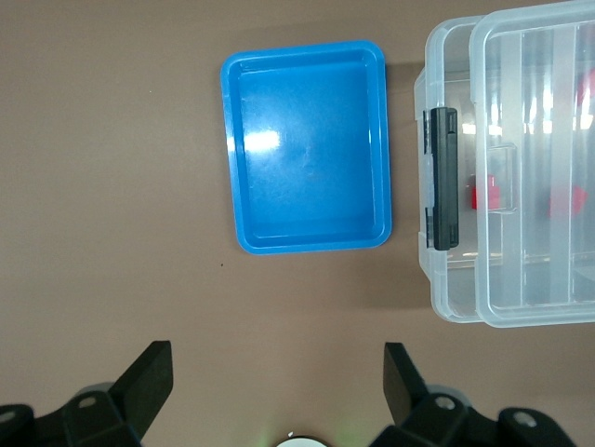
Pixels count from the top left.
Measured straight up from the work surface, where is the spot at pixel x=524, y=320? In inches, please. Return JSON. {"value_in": 6.9}
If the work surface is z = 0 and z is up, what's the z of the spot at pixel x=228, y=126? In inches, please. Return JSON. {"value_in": 1.0}
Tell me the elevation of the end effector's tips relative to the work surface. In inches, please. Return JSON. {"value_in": 19.0}
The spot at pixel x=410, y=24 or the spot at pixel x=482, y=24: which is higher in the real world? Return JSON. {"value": "spot at pixel x=482, y=24"}
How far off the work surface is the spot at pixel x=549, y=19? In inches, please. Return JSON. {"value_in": 6.7}
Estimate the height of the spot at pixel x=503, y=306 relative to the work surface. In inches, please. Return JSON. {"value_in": 6.4}
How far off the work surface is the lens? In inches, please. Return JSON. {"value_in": 25.0}
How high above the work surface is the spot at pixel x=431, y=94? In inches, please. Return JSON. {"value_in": 6.4}
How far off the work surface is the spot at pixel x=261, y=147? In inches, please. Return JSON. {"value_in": 0.0}
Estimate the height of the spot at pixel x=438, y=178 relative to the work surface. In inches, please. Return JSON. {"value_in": 6.8}
